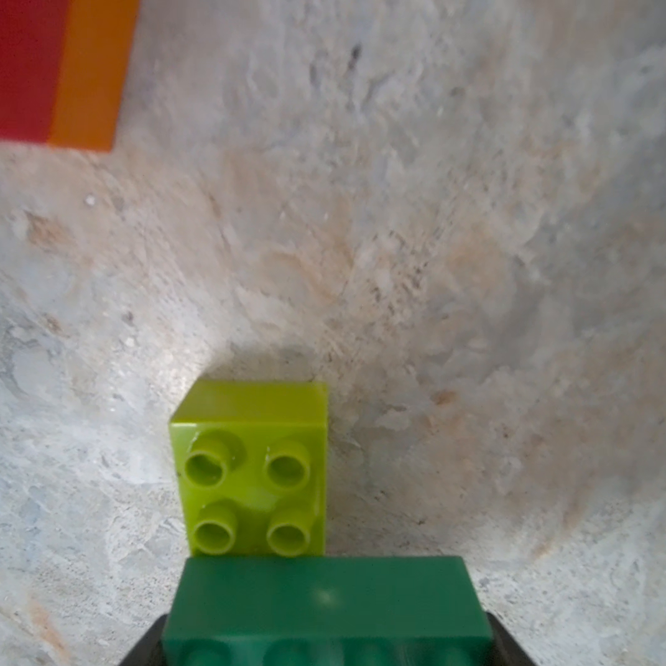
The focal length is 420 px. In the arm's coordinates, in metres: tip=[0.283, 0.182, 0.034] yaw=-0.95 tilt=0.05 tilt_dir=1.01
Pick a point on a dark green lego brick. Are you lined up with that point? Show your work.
Dark green lego brick: at (323, 644)
Spot straight below the gripper: (319, 632)
Gap right in the image ≈ 0.000 m
Gap up in the image ≈ 0.014 m (measured in the arm's xy plane; from this camera angle, the point appears below the landing spot)
Image right, in the arm's axes = (cos(yaw), sin(yaw)) = (cos(-0.95), sin(-0.95)) = (0.582, -0.813)
Image up, in the arm's axes = (-sin(yaw), cos(yaw)) = (0.813, 0.582)
Move = gap right × image right + gap up × image up = 0.000 × (0.582, -0.813) + 0.014 × (0.813, 0.582) = (0.011, 0.008) m
New position = tip + move = (0.283, 0.182) + (0.011, 0.008) = (0.294, 0.190) m
Length of the move = √(0.011² + 0.008²) = 0.014 m
Lined up (within 0.02 m)? 0.014 < 0.02, so yes
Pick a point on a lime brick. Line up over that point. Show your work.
Lime brick: at (256, 471)
Spot straight below the gripper: (319, 632)
Gap right in the image ≈ -0.013 m
Gap up in the image ≈ 0.037 m
Image right, in the arm's axes = (cos(yaw), sin(yaw)) = (cos(-0.95), sin(-0.95)) = (0.582, -0.813)
Image up, in the arm's axes = (-sin(yaw), cos(yaw)) = (0.813, 0.582)
Move = gap right × image right + gap up × image up = -0.013 × (0.582, -0.813) + 0.037 × (0.813, 0.582) = (0.023, 0.032) m
New position = tip + move = (0.283, 0.182) + (0.023, 0.032) = (0.306, 0.214) m
Length of the move = √(0.023² + 0.032²) = 0.039 m
Lined up before the move (within 0.02 m)? 0.039 ≥ 0.02, so no
